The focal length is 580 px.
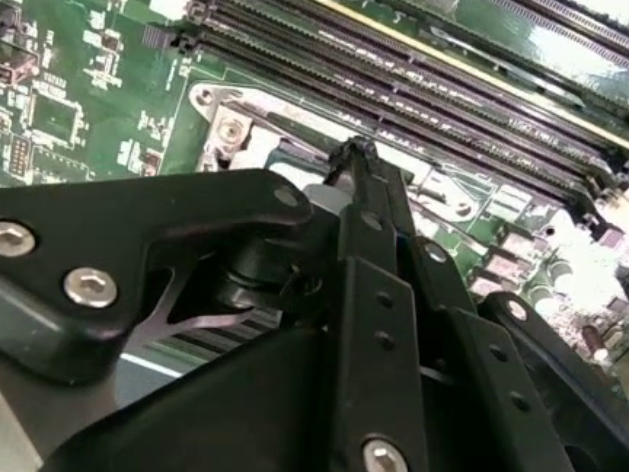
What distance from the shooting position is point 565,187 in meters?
0.191

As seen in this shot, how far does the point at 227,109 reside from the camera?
18.2 cm

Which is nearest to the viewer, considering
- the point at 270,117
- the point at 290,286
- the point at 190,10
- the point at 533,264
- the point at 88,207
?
the point at 88,207

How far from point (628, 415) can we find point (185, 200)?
0.287 ft

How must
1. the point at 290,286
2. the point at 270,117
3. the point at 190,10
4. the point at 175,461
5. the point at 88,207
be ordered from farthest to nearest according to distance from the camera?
the point at 270,117, the point at 190,10, the point at 290,286, the point at 88,207, the point at 175,461

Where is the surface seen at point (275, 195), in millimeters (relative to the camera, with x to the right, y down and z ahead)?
(-8, -8, 115)

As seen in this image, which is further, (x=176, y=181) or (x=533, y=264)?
(x=533, y=264)

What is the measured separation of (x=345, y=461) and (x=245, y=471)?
0.012m

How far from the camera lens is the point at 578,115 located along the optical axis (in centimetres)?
16.4

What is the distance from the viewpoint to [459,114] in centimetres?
17.6

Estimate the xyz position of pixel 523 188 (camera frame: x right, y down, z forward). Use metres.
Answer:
(0.068, -0.016, 0.187)

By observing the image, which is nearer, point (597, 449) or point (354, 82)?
point (597, 449)

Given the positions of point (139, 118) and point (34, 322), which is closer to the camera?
point (34, 322)

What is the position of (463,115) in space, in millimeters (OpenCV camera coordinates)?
(46, -37, 177)

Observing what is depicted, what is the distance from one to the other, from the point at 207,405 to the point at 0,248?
0.033 m

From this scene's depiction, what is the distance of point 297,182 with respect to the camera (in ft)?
0.623

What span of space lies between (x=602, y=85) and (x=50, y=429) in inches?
6.72

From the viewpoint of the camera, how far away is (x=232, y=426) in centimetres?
7.0

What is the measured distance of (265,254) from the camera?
0.110 meters

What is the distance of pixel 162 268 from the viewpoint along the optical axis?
95 mm

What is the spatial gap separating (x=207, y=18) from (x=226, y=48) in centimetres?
1.0

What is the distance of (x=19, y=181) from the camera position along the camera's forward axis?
213 mm

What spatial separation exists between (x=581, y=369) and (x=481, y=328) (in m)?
0.028
